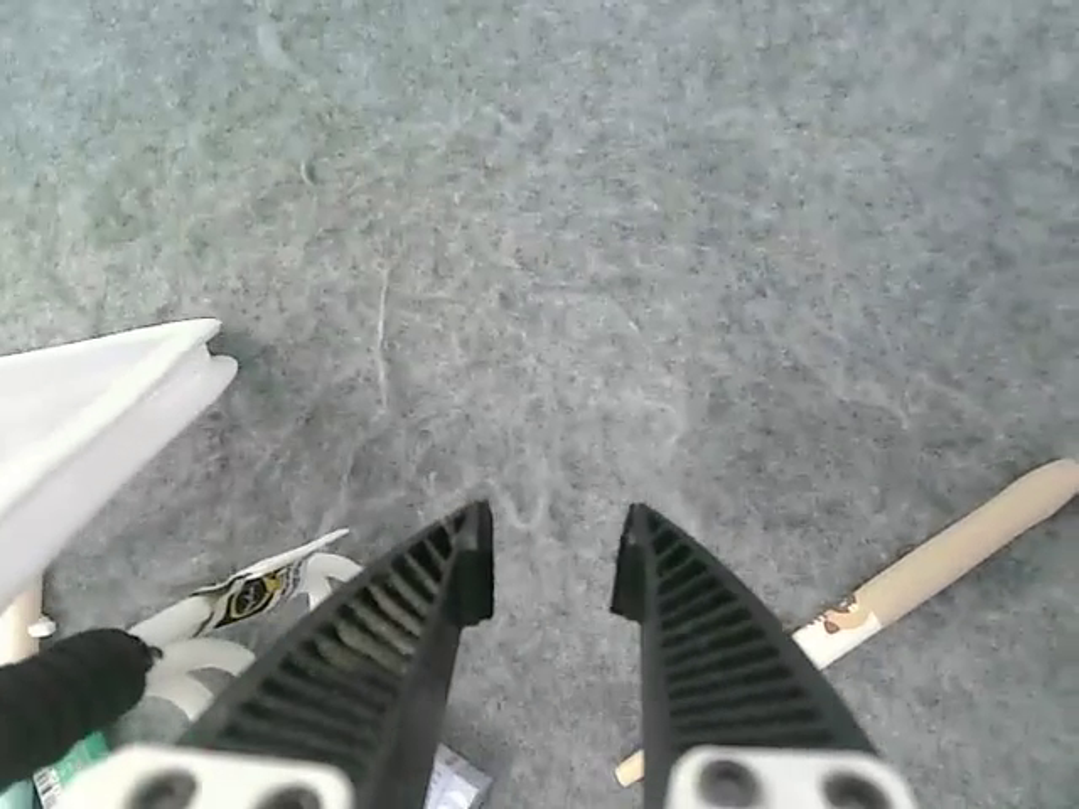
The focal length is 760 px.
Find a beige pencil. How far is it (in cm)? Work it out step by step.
Location: (944, 567)
Opposite edges: (928, 539), (955, 579)
Span in pixels = √((955 − 928)² + (579 − 539)²) = 48 px
Real span ≈ 1.2 cm
Distance from the camera = focal length × real span / span in pixels = 760 × 1.2 / 48 = 19.0 cm
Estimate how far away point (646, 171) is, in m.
0.247
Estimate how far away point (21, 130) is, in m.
0.324
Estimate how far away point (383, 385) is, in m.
0.247
